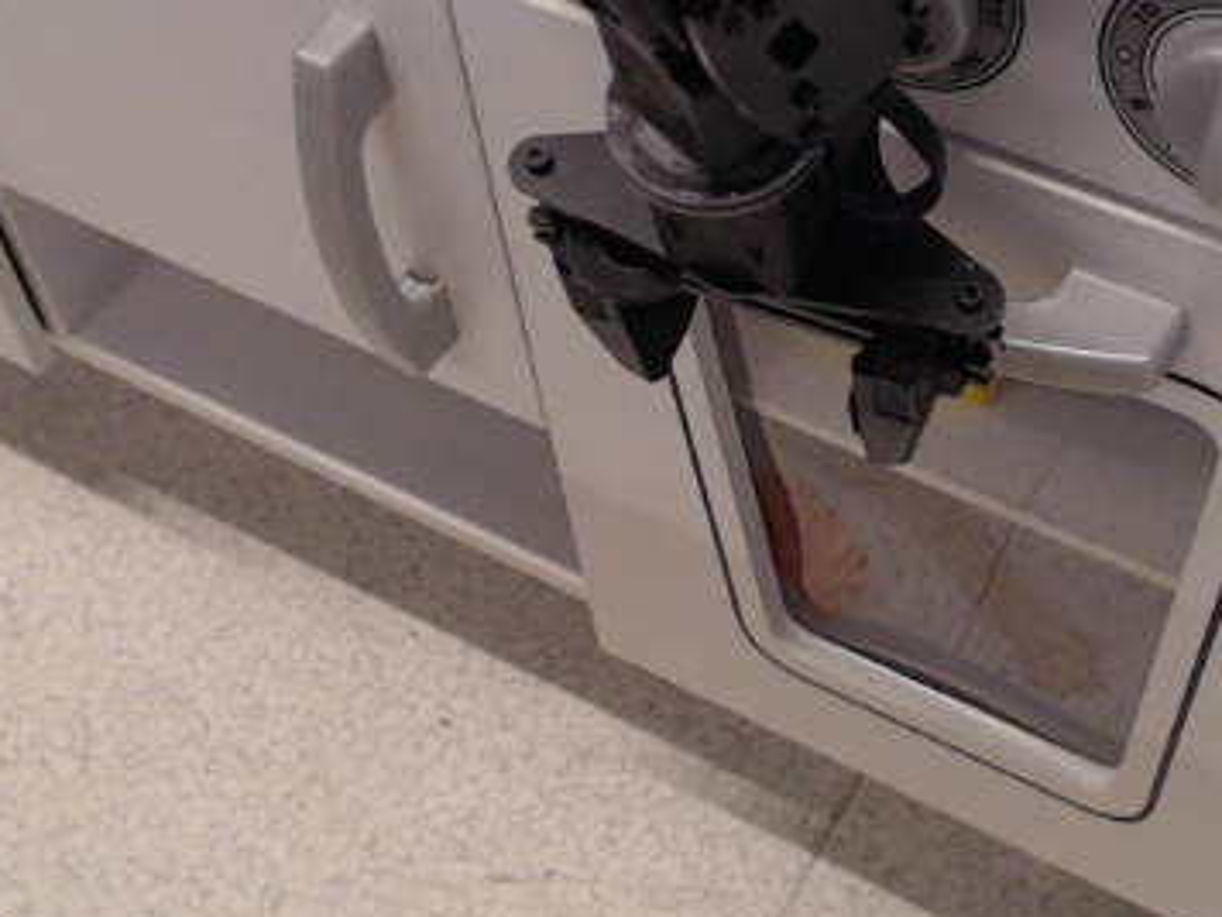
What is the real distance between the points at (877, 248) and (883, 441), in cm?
5.6
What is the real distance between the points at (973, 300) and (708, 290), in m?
0.051
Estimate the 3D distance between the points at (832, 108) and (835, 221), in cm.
6.2
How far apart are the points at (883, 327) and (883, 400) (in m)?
0.015
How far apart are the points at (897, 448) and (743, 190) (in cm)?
10.2
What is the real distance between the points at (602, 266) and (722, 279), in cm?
3.4
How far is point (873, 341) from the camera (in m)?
0.411
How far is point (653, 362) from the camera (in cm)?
45.8
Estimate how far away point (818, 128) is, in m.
0.347
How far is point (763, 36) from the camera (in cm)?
31.4
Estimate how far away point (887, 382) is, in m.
0.406
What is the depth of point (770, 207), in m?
0.360
